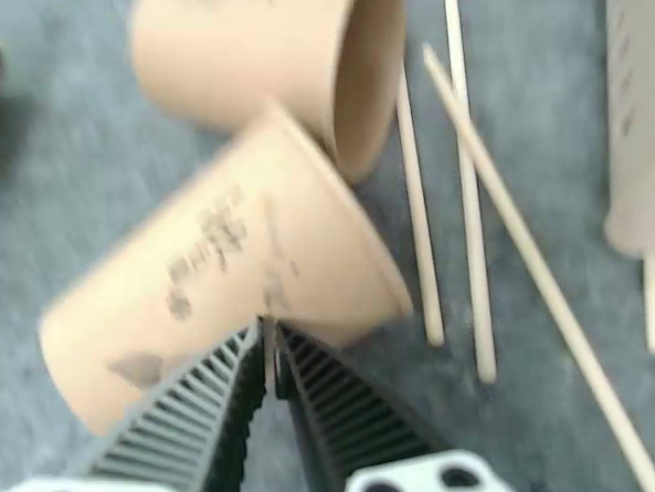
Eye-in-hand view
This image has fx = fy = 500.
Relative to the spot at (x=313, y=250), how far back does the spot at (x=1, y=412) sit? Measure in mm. 51
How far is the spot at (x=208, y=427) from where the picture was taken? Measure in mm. 89
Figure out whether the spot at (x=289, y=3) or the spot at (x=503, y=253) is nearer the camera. spot at (x=289, y=3)
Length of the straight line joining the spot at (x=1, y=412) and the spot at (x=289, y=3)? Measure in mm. 170
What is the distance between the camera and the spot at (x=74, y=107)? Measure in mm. 224
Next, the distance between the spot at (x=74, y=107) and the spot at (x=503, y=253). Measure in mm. 194
